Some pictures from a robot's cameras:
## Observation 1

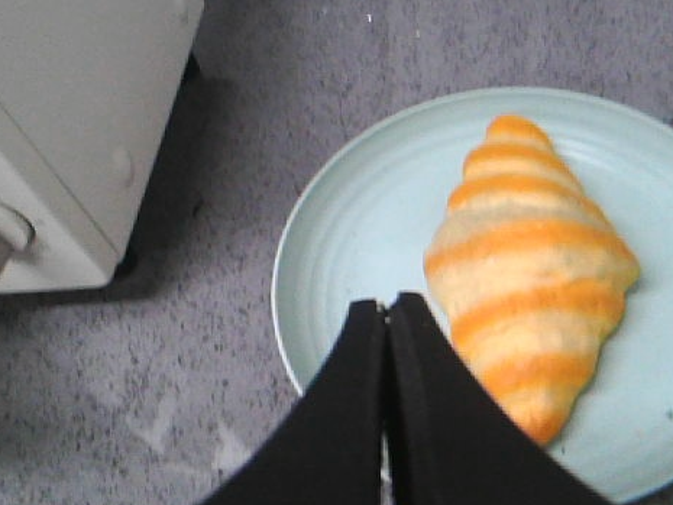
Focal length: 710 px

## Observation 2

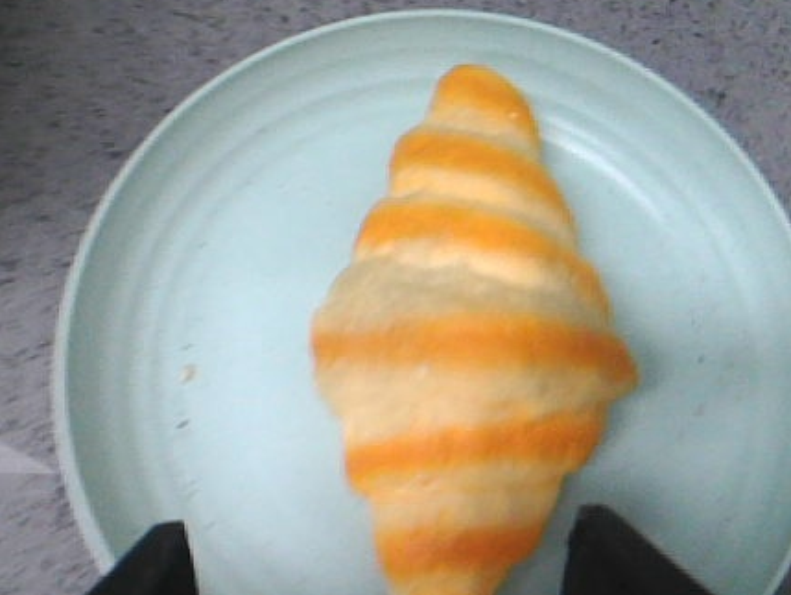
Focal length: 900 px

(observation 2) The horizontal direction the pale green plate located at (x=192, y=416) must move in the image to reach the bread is right.
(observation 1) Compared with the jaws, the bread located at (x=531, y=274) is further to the right in the image.
